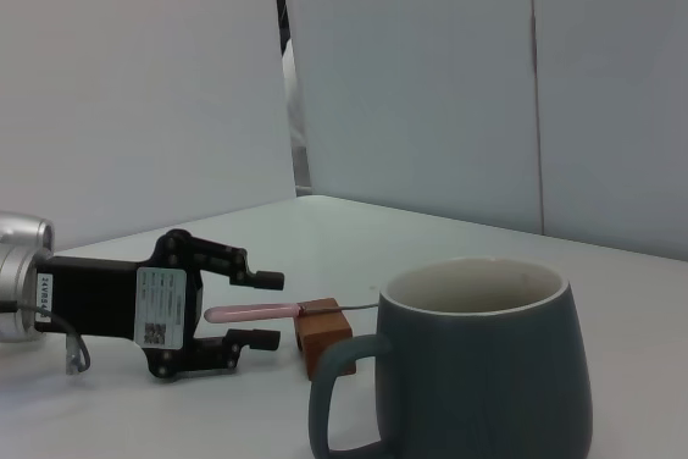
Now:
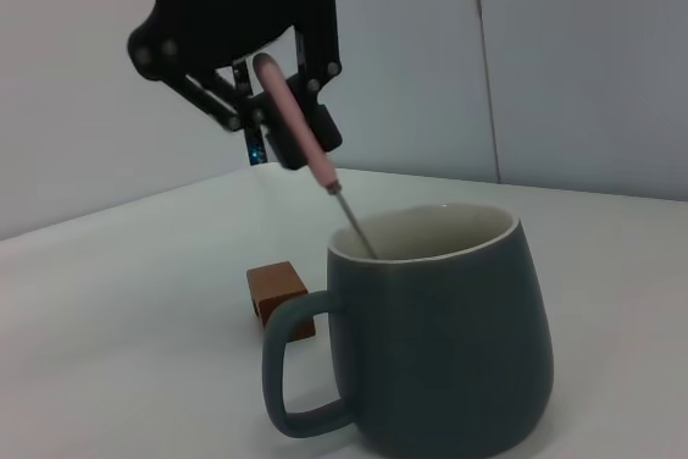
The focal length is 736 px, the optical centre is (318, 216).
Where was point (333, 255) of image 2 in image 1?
[385, 302]
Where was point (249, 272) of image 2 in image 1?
[295, 307]
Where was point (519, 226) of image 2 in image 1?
[568, 289]
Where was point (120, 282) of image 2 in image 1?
hidden
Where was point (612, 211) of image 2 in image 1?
[662, 274]
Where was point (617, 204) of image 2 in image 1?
[667, 267]
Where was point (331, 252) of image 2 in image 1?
[383, 298]
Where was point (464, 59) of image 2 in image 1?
[520, 111]
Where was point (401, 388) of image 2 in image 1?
[443, 437]
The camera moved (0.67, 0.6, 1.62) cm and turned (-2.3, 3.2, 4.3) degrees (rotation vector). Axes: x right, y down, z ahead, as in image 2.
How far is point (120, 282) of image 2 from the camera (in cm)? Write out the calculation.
In image 1: hidden, so can't triangulate
Depth ≈ 60.2 cm
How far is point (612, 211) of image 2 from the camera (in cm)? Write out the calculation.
In image 1: (662, 274)
Lens distortion: small
Corrected for the turn = (662, 274) rotated by (2.3, -3.2, -4.3) degrees = (615, 220)
Shift in y = 220 - 211 = 9 px, too small to triangulate
Depth ≈ 56.3 cm
